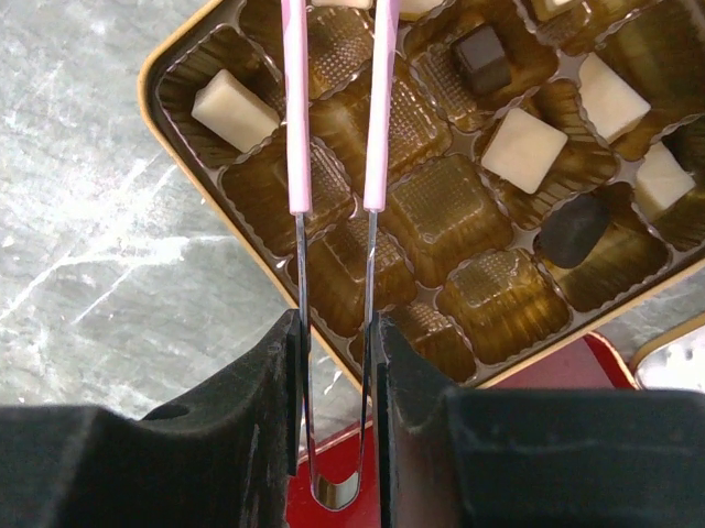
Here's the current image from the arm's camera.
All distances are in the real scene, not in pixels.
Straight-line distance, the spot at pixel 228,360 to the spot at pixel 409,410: 21.8 centimeters.
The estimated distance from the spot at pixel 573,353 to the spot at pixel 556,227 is 8.6 centimeters.
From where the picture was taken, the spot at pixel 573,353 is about 24.9 centimeters away.
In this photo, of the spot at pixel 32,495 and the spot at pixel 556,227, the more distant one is the spot at pixel 556,227.
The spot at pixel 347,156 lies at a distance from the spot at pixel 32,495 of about 18.9 centimeters.
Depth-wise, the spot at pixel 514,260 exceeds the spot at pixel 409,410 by 15.3 centimeters.
